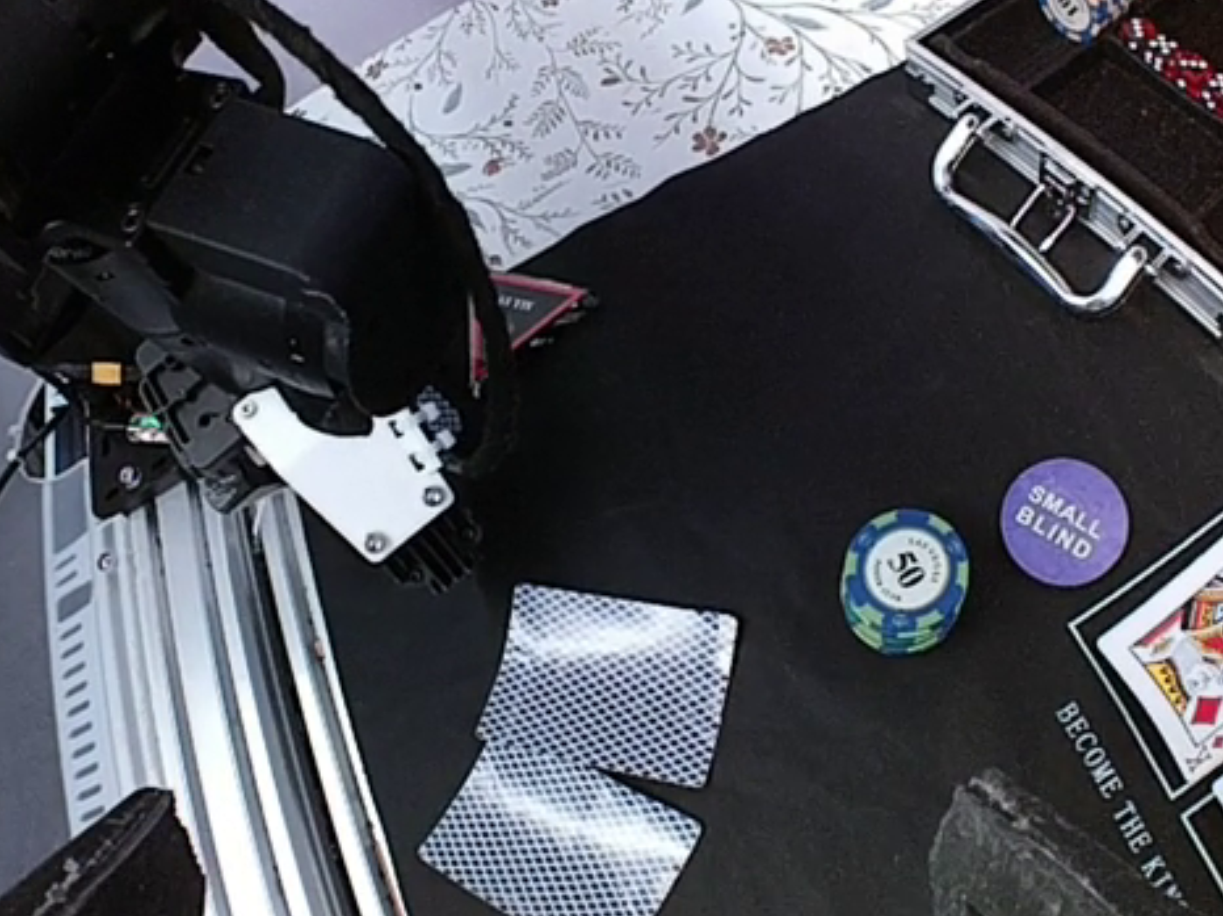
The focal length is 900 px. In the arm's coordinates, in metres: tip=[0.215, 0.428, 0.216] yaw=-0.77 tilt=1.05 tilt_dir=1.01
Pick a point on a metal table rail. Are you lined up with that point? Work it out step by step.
Metal table rail: at (240, 657)
Where the gripper would land, going straight down: (780, 868)
Error right in the picture ~ -0.224 m
Error up in the picture ~ 0.095 m
Picture right, in the arm's axes = (cos(yaw), sin(yaw)) = (cos(-0.77), sin(-0.77)) = (0.718, -0.696)
Picture up, in the arm's axes = (-sin(yaw), cos(yaw)) = (0.696, 0.718)
Move = error right * picture right + error up * picture up = -0.224 * (0.718, -0.696) + 0.095 * (0.696, 0.718) = (-0.095, 0.224) m
Goal = tip + move = (0.215, 0.428) + (-0.095, 0.224) = (0.120, 0.652) m
Length of the move = sqrt((-0.095)**2 + 0.224**2) = 0.243 m
Lined up (within 0.02 m)? 0.243 >= 0.02, so no
